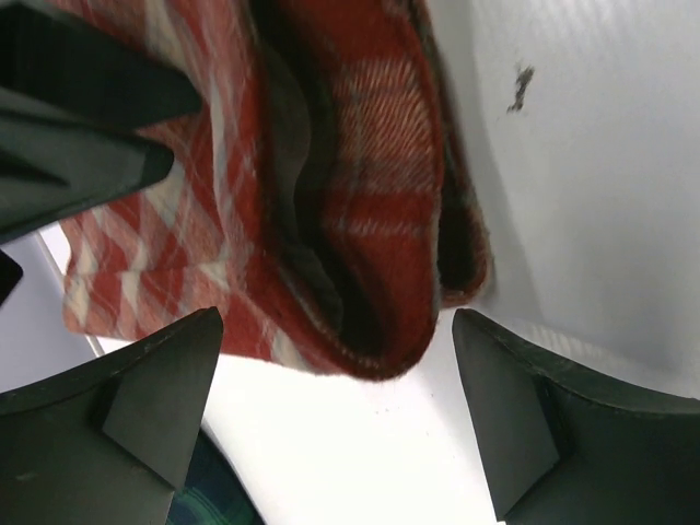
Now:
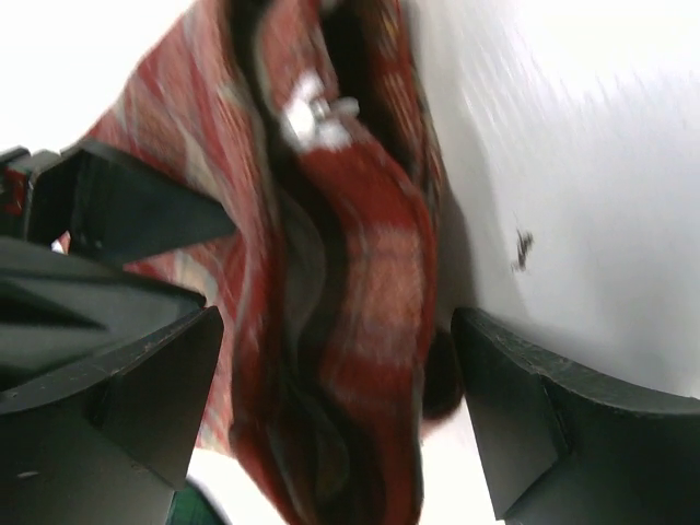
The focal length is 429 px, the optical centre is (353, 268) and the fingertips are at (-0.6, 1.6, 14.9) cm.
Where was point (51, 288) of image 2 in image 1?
[5, 131]
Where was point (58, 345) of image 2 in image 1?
[15, 201]
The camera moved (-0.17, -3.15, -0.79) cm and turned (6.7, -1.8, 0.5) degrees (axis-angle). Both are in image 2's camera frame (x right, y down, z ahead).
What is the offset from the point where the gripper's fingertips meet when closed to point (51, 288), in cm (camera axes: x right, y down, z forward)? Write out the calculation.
Match in image 1: (5, 131)
Lens distortion: small
Without the rotation = (5, 131) rotated by (-6.7, 1.8, -0.5) degrees = (35, 190)
Parallax in y = 190 - 288 = -98 px
Pixels from centre = 190 - 268 = -78 px
Depth = (focal length * move down - pixels from centre * move ahead) / parallax = (429 * (-3.15) - (-78) * (-0.79)) / (-98) = (-1351.35 - 61.62) / (-98) = -1412.97 / (-98) = 14.4 cm
Right of the camera = (x - centre x) * depth / focal length = (51 - 353) * 14.4 / 429 = -10.1 cm
Down from the camera = (y - centre y) * depth / focal length = (288 - 268) * 14.4 / 429 = 0.7 cm
Offset = (right, down, depth) - fingertips = (-10.1, 0.7, 14.4) - (-0.6, 1.6, 14.9) = (-9.5, -0.9, -0.5) cm
Would closing now pinch that exact spot? no
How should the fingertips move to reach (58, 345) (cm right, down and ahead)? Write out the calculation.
Match in image 1: (15, 201)
Lens distortion: small
Without the rotation = (15, 201) rotated by (-6.7, 1.8, -0.5) degrees = (39, 255)
Parallax in y = 255 - 345 = -90 px
Pixels from centre = 255 - 268 = -13 px
Depth = (focal length * move down - pixels from centre * move ahead) / parallax = (429 * (-3.15) - (-13) * (-0.79)) / (-90) = (-1351.35 - 10.27) / (-90) = -1361.62 / (-90) = 15.1 cm
Right of the camera = (x - centre x) * depth / focal length = (58 - 353) * 15.1 / 429 = -10.4 cm
Down from the camera = (y - centre y) * depth / focal length = (345 - 268) * 15.1 / 429 = 2.7 cm
Offset = (right, down, depth) - fingertips = (-10.4, 2.7, 15.1) - (-0.6, 1.6, 14.9) = (-9.8, 1.1, 0.2) cm
Would closing now pinch that exact spot? no
